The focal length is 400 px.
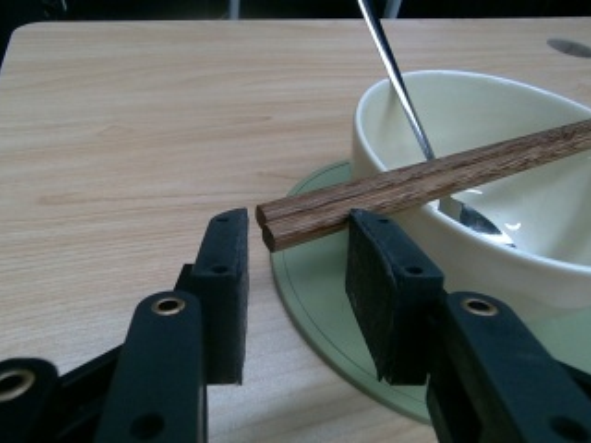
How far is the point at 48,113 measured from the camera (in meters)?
0.241

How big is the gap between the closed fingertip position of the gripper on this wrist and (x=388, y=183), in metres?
0.032

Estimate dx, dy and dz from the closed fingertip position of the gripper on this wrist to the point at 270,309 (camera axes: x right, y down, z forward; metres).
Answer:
(-0.011, 0.032, 0.060)

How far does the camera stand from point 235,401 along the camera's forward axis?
144 millimetres

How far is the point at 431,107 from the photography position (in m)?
0.203

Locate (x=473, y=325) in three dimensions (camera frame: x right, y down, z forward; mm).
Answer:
(28, 16, 66)

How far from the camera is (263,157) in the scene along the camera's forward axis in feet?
0.803

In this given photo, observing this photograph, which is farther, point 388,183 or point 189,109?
point 189,109

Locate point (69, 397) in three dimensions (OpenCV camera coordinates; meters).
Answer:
(-0.035, 0.027, 0.058)

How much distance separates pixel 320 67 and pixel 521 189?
200 mm

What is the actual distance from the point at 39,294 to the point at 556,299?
0.190 m

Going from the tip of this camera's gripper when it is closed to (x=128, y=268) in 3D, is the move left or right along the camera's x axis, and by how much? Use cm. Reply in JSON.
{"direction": "left", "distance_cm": 7.5}

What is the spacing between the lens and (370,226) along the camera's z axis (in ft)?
0.309

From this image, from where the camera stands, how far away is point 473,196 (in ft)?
0.716

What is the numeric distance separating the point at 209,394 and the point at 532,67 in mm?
426

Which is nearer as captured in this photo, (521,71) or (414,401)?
(414,401)

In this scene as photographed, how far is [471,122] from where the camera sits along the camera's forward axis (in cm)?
20.9

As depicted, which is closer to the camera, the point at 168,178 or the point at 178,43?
the point at 168,178

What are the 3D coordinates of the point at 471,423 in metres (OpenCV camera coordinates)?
(0.028, 0.032, 0.066)

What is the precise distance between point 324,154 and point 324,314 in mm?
119

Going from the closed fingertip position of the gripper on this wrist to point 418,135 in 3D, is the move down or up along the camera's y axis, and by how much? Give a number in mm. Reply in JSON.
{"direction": "up", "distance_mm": 45}

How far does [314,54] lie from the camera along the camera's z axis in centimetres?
35.9

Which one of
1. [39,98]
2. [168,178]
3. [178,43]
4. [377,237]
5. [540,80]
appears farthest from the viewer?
[540,80]

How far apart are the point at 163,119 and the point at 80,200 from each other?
86 millimetres

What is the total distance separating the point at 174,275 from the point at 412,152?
0.133m

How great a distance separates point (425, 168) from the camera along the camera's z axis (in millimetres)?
125

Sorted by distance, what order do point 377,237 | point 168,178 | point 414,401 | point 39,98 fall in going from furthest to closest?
point 39,98 → point 168,178 → point 414,401 → point 377,237
